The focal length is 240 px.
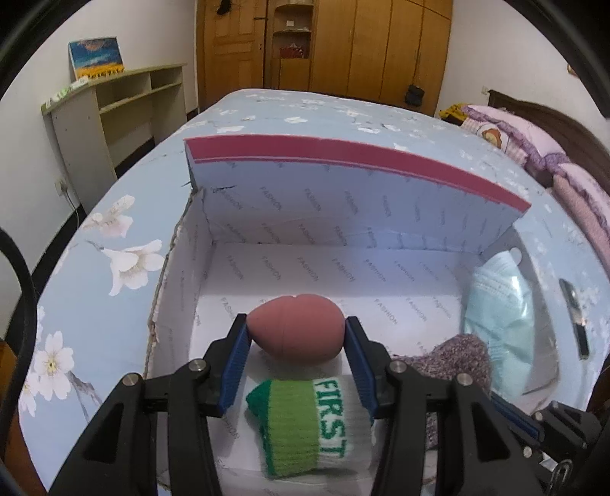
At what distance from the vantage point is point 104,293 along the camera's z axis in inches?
5.54

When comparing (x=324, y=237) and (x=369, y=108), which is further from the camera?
(x=369, y=108)

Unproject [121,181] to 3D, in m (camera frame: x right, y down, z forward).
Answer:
(-0.279, -0.128, 0.284)

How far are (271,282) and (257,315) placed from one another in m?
0.053

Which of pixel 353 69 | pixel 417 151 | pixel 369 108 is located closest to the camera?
pixel 417 151

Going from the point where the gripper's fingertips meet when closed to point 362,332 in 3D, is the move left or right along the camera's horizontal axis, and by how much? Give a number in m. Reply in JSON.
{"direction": "right", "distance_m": 0.032}

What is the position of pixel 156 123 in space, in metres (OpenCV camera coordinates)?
(-1.202, -1.193, 1.508)

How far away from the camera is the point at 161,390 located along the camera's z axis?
0.064m

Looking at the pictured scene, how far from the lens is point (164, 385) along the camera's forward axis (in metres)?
0.066

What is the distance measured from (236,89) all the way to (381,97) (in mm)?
1829

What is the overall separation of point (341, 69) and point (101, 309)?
281.7cm

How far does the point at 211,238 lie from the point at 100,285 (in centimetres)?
10.9

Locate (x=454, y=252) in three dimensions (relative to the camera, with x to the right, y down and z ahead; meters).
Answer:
(0.161, -0.009, 0.196)

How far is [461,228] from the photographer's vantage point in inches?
6.54

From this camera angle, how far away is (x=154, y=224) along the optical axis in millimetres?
193

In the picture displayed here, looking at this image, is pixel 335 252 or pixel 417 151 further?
pixel 417 151

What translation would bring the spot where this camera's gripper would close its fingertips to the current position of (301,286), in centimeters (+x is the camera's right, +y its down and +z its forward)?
(0.5, -1.7, 3.1)

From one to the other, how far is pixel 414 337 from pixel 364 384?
0.287ft

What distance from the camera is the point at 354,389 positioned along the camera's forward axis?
98 millimetres

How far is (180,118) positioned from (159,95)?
0.304m

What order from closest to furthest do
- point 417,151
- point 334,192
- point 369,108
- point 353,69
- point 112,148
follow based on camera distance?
point 334,192 → point 417,151 → point 369,108 → point 112,148 → point 353,69

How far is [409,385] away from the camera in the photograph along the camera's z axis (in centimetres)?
6.4

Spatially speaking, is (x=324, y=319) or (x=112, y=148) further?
(x=112, y=148)

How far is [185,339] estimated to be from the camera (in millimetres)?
122

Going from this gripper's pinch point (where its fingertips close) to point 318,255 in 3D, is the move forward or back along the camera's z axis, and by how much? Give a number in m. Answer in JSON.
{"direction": "forward", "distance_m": 0.048}

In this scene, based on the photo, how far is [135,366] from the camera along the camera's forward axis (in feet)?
0.368

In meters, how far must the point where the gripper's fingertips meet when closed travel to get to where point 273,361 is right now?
0.028
